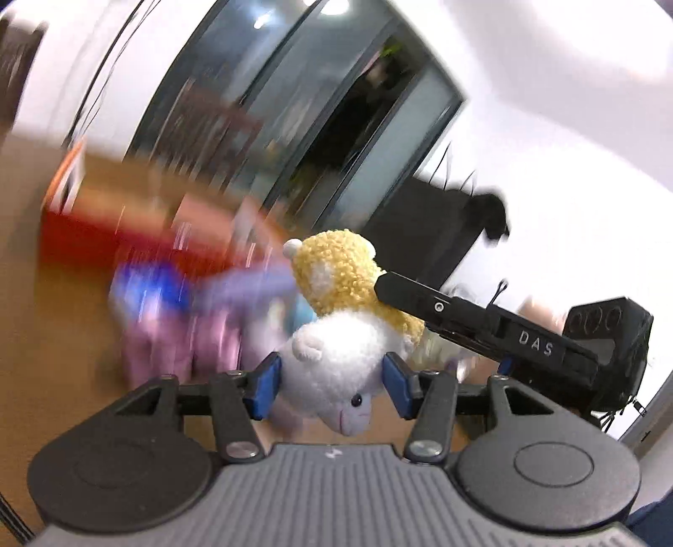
- Which of the spot at [524, 117] and the spot at [180, 270] is at the front, depth-wise?
- The spot at [180, 270].
- Which of the spot at [213, 38] and the spot at [470, 152] is at the front, depth-wise?
- The spot at [213, 38].
- Which of the spot at [347, 194] and the spot at [312, 382] is at the front, depth-wise?
- The spot at [312, 382].
- From this vantage point, how far off is the spot at [587, 245]? (Unit: centimetres)
- 204 centimetres.
- Report the point-to-point distance between the spot at [180, 270] and the spot at [347, 194]. (Unit: centimetres)
- 251 centimetres.
